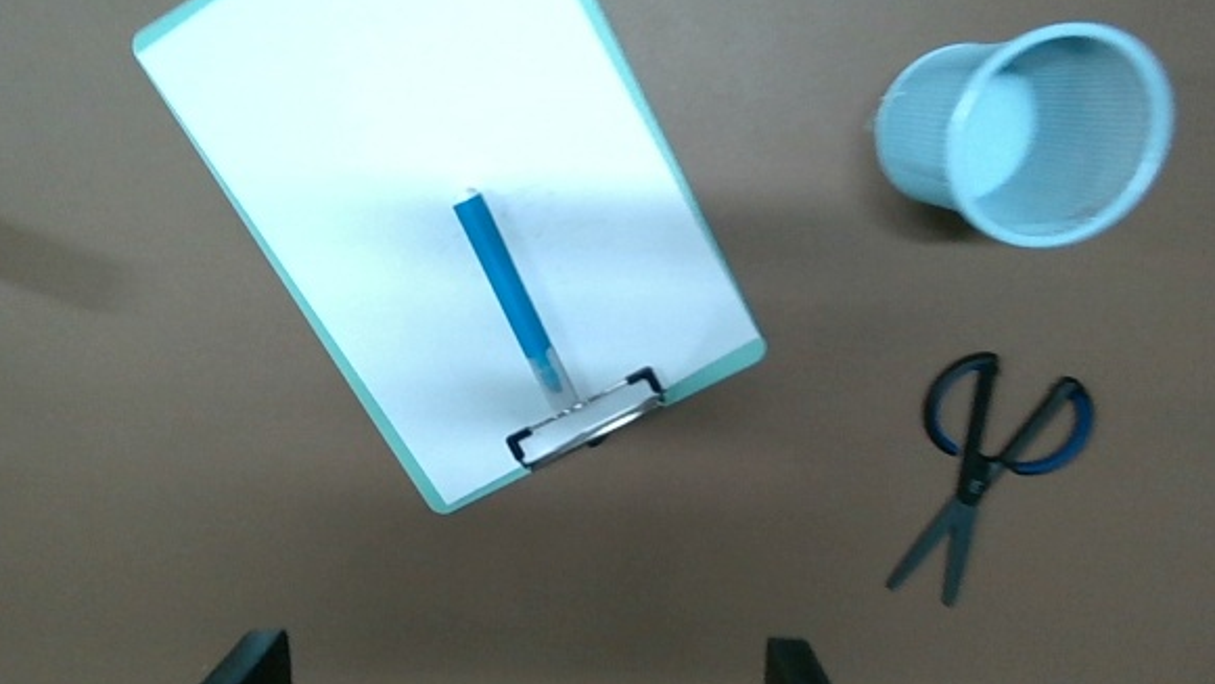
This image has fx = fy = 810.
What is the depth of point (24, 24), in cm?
41.5
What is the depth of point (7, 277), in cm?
45.5
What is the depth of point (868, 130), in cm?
42.5
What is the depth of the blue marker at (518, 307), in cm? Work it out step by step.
Physical size ≈ 13.2 cm
Edges: (467, 199), (567, 409)
Size in pixels = sqrt((567 - 467)^2 + (409 - 199)^2) = 233 px
Depth = focal length * physical size / size in pixels = 810 * 13.2 / 233 = 45.9 cm
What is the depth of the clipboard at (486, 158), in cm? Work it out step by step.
Physical size ≈ 22.2 cm
Edges: (273, 266), (636, 84)
Size in pixels = sqrt((636 - 273)^2 + (266 - 84)^2) = 406 px
Depth = focal length * physical size / size in pixels = 810 * 22.2 / 406 = 44.3 cm
